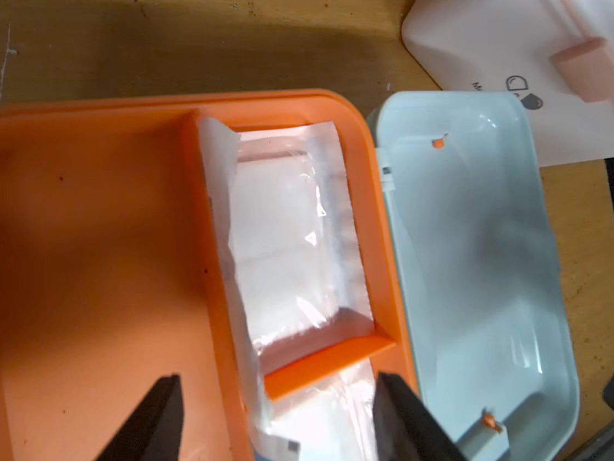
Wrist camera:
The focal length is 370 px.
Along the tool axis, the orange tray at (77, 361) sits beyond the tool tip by 1.2 inches.
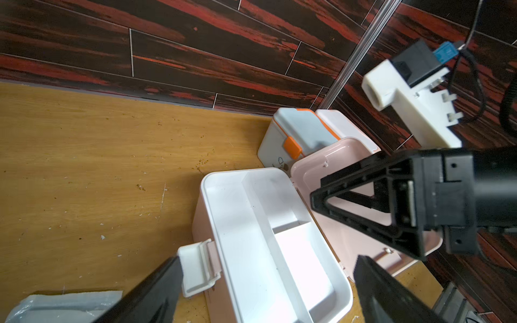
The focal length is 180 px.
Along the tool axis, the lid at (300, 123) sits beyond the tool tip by 14.7 inches.
